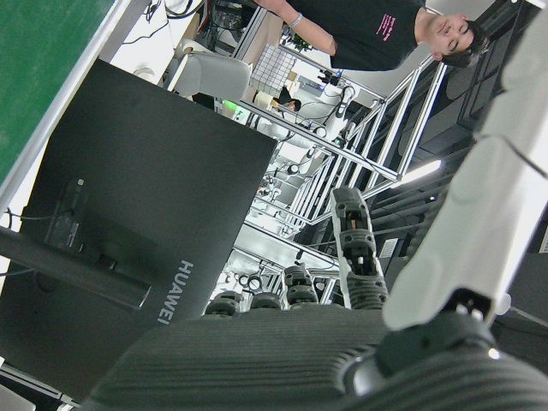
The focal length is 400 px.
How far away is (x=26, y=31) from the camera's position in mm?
187

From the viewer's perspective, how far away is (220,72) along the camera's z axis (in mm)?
1900

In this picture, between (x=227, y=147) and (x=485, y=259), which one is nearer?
(x=485, y=259)

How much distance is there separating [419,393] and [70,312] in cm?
66.4

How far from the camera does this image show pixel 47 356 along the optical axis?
63.5 centimetres

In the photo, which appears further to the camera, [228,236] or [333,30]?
[333,30]

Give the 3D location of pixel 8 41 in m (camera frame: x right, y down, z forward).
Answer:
(-0.121, -0.076, 0.179)

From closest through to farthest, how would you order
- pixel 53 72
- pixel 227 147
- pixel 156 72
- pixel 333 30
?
pixel 53 72 → pixel 227 147 → pixel 156 72 → pixel 333 30

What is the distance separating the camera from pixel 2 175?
0.721 ft

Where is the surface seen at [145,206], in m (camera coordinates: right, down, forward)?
(-0.187, -0.002, 0.572)

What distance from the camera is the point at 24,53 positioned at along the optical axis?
19.3 cm

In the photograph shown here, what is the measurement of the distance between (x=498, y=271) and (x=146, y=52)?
3.558 feet

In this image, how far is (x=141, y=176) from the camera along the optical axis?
0.567 m

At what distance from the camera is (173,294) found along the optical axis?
58.6cm

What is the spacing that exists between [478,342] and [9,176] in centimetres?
25.0

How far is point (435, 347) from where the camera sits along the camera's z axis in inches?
2.61

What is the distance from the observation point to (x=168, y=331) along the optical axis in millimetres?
89

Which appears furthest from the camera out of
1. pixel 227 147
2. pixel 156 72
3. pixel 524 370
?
pixel 156 72

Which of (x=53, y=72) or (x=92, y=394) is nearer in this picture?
(x=92, y=394)

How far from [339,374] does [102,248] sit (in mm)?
583

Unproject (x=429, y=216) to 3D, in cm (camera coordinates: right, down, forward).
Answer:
(3.2, 0.2, 8.3)

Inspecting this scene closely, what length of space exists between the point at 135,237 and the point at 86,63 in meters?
0.367
